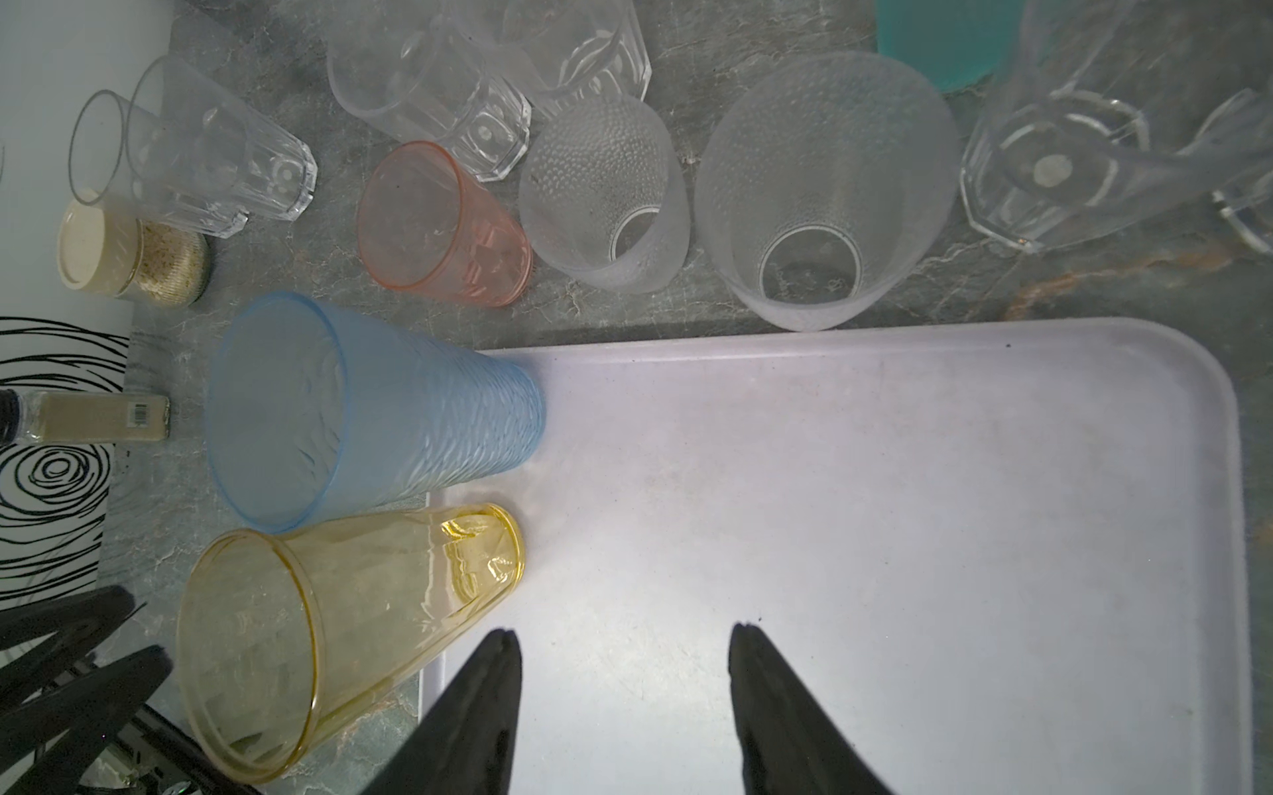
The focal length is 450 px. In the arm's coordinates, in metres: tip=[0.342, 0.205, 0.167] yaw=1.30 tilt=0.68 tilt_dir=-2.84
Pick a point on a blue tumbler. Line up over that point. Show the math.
Blue tumbler: pixel (360, 415)
Going straight down, the gripper lands at: (733, 520)
Offset right in the picture ≈ -0.101 m
Offset up in the picture ≈ 0.049 m
Picture right, in the arm's axes = (cos(yaw), sin(yaw)) = (cos(1.30), sin(1.30)) = (0.267, 0.964)
Picture up, in the arm's axes = (-sin(yaw), cos(yaw)) = (-0.964, 0.267)
Move = offset right × picture right + offset up × picture up = -0.101 × (0.267, 0.964) + 0.049 × (-0.964, 0.267) = (-0.074, -0.084) m
New position = tip + move = (0.342, 0.205) + (-0.074, -0.084) = (0.268, 0.121) m
Distance to move = √((-0.074)² + (-0.084)²) = 0.112 m
Lined up to begin with (within 0.02 m)? 0.112 ≥ 0.02, so no
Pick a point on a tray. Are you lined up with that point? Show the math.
Tray: pixel (957, 503)
Going straight down, the gripper lands at: (733, 520)
Offset right in the picture ≈ 0.099 m
Offset up in the picture ≈ 0.013 m
Picture right, in the arm's axes = (cos(yaw), sin(yaw)) = (cos(1.30), sin(1.30)) = (0.267, 0.964)
Picture up, in the arm's axes = (-sin(yaw), cos(yaw)) = (-0.964, 0.267)
Move = offset right × picture right + offset up × picture up = 0.099 × (0.267, 0.964) + 0.013 × (-0.964, 0.267) = (0.014, 0.099) m
New position = tip + move = (0.342, 0.205) + (0.014, 0.099) = (0.356, 0.304) m
Distance to move = √(0.014² + 0.099²) = 0.100 m
Lined up (within 0.02 m)? 0.100 ≥ 0.02, so no
